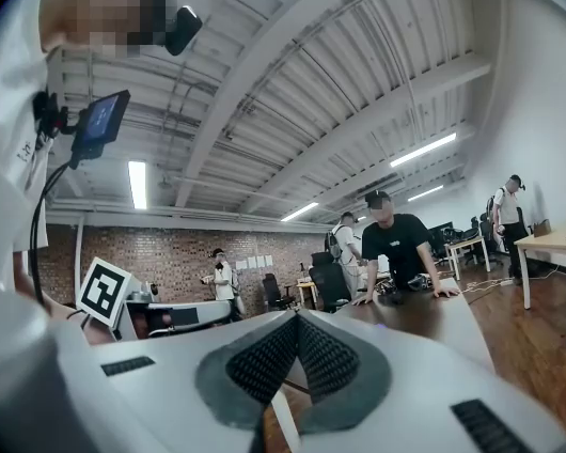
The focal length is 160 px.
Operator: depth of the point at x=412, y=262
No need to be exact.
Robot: ~1.0 m
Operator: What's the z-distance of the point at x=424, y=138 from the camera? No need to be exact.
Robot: ~2.3 m
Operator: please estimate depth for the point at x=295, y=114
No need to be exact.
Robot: ~1.9 m
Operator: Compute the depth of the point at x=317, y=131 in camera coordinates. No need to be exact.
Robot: ~2.2 m
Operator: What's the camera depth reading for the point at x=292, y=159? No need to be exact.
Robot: ~2.8 m
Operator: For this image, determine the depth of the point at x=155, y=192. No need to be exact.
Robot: ~2.8 m
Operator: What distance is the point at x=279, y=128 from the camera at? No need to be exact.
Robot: ~2.1 m
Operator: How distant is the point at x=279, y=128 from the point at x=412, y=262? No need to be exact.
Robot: ~2.2 m
